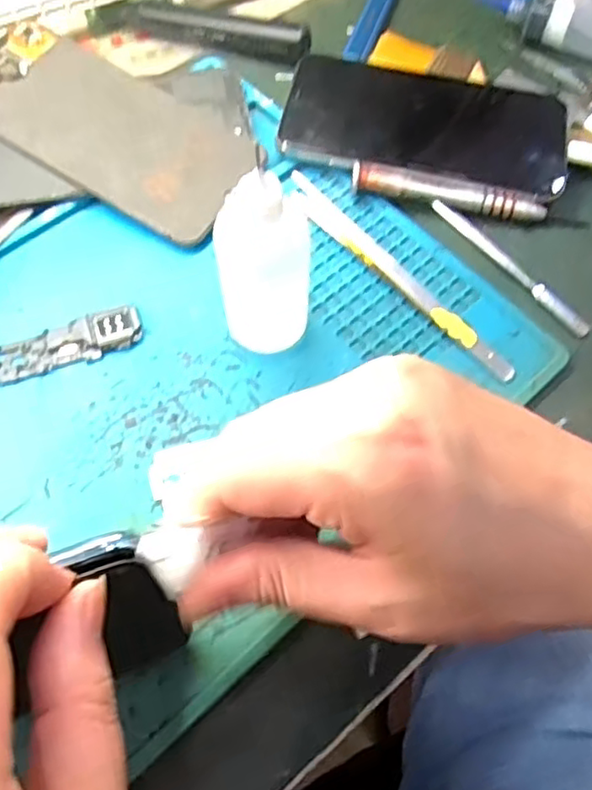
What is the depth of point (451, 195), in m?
0.307
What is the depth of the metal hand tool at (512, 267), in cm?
30.3
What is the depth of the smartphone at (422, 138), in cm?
33.2
